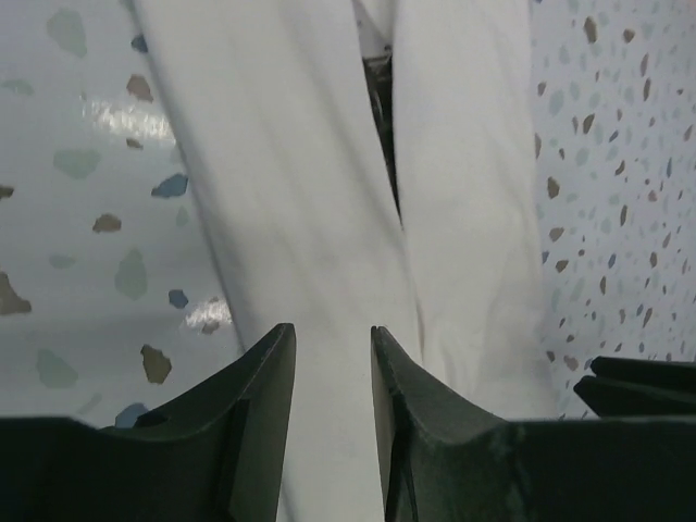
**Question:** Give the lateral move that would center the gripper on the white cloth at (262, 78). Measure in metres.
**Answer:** About 0.033 metres to the left, I think.

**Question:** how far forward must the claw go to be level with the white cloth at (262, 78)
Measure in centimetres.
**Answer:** 11.2 centimetres or so.

